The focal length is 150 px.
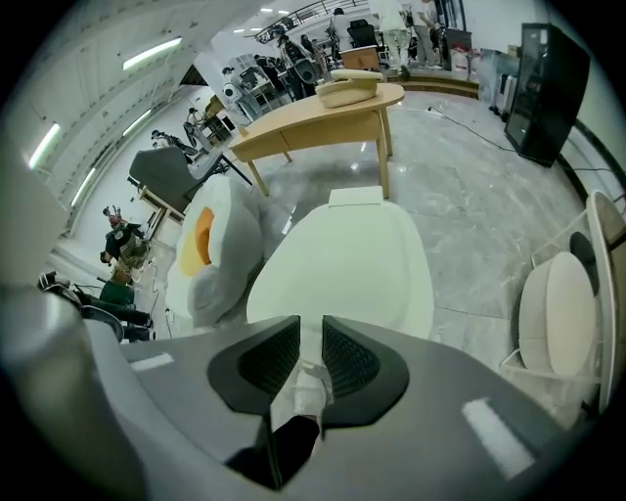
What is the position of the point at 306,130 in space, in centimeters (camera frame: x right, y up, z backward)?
(-2.9, 46.6, -51.0)

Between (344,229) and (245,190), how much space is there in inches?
23.00

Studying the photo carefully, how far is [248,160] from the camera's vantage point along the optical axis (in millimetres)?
791

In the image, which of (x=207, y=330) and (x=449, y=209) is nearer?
(x=449, y=209)

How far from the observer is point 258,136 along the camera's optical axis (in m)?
0.572

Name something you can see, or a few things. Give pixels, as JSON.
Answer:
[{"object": "smooth trash bin lid", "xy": [342, 259]}]

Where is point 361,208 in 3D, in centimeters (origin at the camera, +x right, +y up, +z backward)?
(8.4, 6.5, -25.0)

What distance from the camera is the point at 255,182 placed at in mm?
1283

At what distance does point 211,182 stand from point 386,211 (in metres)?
0.891

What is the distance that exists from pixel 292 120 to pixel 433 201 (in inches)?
29.27

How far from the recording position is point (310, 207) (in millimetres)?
860

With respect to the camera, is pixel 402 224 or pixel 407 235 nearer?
pixel 407 235

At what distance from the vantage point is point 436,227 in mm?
541

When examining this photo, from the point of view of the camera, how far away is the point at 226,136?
361.2 centimetres

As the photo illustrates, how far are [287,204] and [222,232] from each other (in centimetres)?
56.0

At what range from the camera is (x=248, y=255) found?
596 mm

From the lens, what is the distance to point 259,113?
2.680 metres

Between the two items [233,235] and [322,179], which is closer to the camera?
[233,235]
